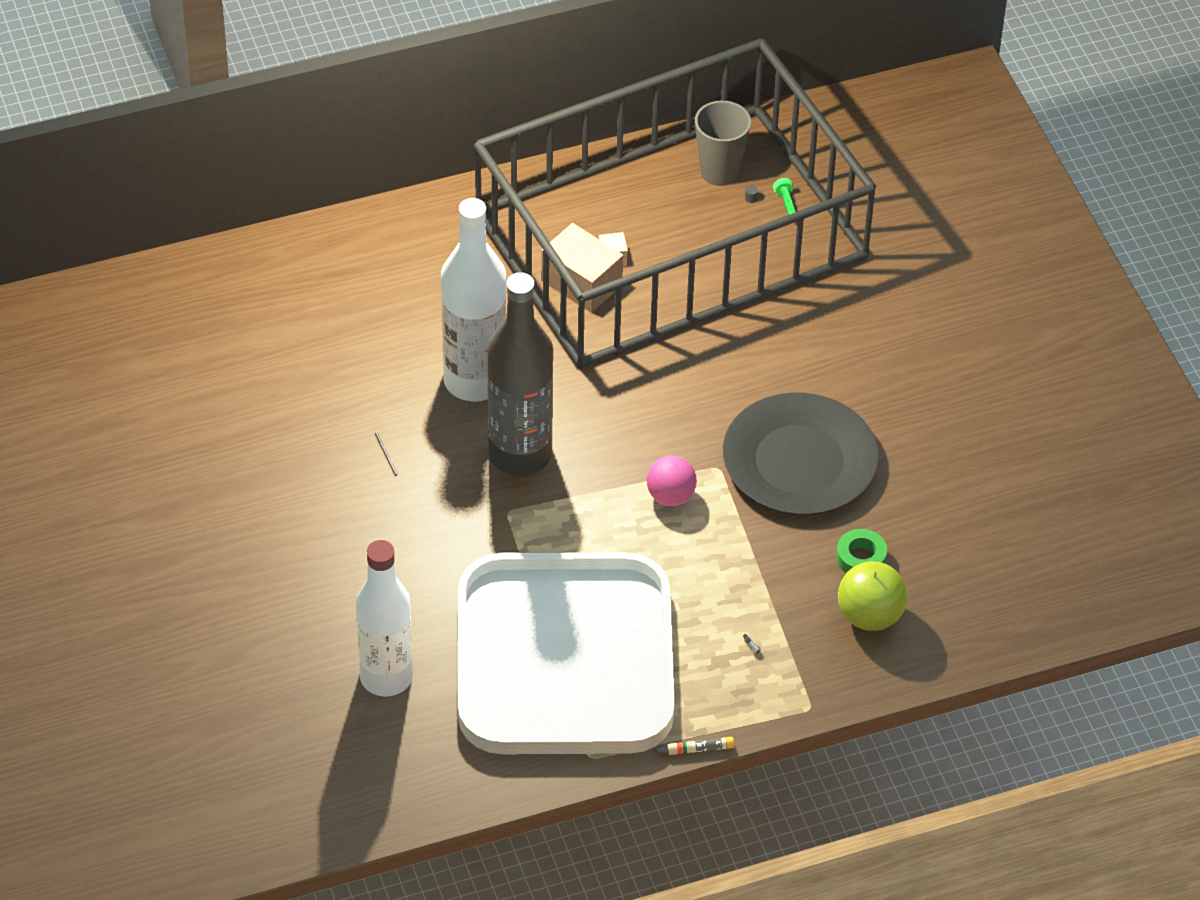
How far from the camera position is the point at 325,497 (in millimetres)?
4436

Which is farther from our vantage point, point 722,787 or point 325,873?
point 722,787

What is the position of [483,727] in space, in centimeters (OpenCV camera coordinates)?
(-13.1, 31.1, 422.8)

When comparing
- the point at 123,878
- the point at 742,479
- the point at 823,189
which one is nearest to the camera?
the point at 123,878

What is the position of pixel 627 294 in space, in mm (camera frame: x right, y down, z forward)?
(34, -191, 4644)

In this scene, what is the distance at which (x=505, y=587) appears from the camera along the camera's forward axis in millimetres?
4352

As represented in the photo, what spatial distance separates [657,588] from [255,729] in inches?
19.48

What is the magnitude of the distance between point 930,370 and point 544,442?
1.624 feet

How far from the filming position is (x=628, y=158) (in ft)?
15.668

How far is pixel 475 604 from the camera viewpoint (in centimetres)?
433.6

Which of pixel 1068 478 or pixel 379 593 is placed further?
pixel 1068 478

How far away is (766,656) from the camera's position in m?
4.300

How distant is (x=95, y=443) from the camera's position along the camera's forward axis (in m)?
4.481

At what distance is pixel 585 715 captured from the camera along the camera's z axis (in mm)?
4241

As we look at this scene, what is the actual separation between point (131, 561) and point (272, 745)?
0.312 metres

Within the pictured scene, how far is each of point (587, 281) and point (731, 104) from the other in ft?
1.057

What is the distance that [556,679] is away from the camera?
4272 millimetres
